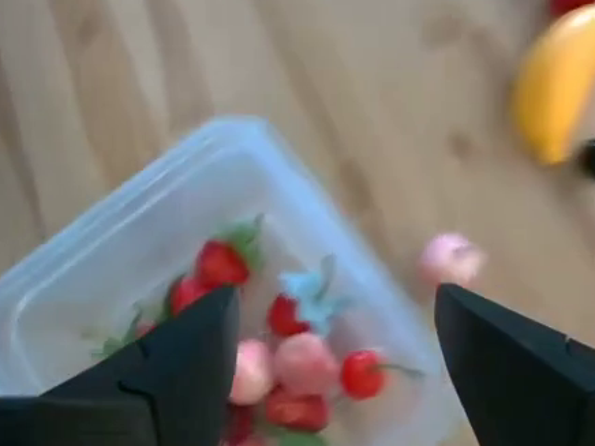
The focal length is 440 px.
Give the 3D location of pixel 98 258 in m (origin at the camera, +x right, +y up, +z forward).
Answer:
(-0.104, -0.019, 0.234)

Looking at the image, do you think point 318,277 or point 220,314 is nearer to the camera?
point 220,314

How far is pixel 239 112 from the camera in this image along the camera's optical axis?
0.286 meters

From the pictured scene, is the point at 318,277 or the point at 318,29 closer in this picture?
the point at 318,277

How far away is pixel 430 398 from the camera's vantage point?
9.26 inches

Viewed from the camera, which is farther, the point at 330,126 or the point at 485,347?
the point at 330,126

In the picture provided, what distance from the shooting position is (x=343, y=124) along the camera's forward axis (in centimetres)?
27.5

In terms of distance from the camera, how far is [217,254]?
9.49 inches

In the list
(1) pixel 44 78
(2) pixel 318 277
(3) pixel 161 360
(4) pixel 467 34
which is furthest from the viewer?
(1) pixel 44 78

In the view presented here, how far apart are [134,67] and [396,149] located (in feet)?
0.607

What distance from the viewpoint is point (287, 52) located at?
11.47 inches

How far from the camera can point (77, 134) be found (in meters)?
0.300

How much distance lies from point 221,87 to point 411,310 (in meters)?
0.183

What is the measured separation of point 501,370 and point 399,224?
0.598 feet

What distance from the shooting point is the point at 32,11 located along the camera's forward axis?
1.077ft

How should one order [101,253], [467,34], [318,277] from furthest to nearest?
[467,34]
[318,277]
[101,253]

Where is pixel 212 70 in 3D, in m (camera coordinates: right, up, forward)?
(-0.056, 0.101, 0.296)

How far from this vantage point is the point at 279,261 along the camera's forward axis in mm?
262

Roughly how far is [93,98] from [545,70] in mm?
280

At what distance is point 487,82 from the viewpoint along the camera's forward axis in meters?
0.268

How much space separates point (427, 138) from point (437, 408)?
0.153 meters

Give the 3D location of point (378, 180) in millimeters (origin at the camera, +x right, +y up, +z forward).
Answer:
(48, 25, 265)

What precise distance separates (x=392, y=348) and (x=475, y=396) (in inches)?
6.27
